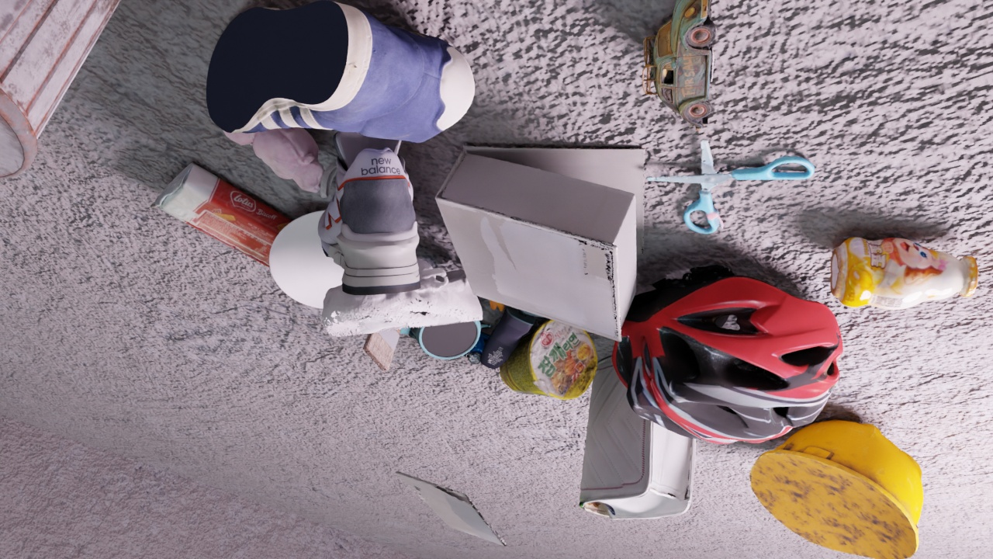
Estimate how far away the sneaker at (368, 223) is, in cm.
62.4
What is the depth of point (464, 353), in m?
0.907
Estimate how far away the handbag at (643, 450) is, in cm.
90.6
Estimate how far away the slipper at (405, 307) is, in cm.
69.7
